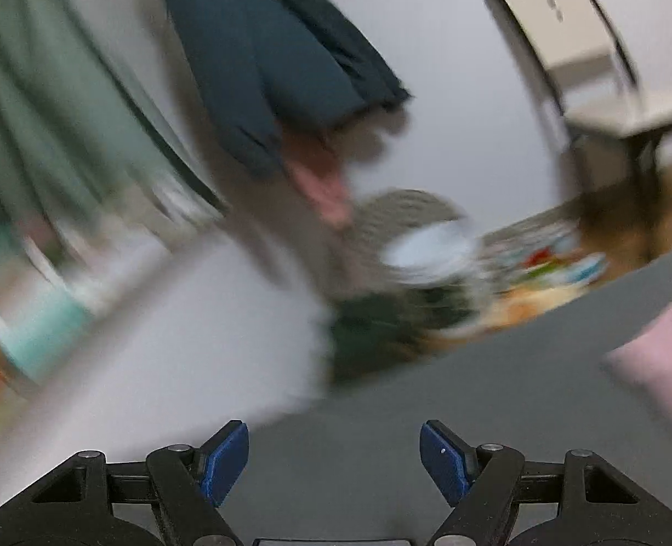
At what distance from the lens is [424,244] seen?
44.30 inches

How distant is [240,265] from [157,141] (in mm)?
370

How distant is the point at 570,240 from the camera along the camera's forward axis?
3.635ft

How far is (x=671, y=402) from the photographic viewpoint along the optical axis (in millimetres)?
169

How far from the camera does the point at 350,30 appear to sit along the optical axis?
1018mm

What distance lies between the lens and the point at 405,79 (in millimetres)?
1225

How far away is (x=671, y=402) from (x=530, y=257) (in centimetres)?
102.7

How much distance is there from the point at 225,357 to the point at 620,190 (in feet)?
4.58

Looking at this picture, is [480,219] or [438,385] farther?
[480,219]

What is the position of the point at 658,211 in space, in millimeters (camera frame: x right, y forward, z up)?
(1057, 1077, 251)

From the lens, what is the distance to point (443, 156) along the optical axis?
4.331 ft

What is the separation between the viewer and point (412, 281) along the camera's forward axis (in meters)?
1.09

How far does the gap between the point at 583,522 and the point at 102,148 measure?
1077mm

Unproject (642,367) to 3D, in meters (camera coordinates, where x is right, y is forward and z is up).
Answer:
(0.187, 0.201, -0.049)

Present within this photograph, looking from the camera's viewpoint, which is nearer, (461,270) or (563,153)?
(461,270)

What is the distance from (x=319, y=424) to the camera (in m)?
0.32

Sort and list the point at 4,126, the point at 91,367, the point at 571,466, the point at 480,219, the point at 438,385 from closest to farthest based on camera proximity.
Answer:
the point at 571,466 < the point at 438,385 < the point at 91,367 < the point at 4,126 < the point at 480,219

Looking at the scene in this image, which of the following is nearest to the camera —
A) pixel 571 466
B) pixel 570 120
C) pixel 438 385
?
pixel 571 466

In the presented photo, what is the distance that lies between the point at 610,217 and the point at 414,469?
1.34 metres

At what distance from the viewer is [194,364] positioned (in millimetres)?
715

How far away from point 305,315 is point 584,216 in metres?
1.02

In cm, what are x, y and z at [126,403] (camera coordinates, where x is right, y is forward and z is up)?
(-30.8, 54.0, -18.2)
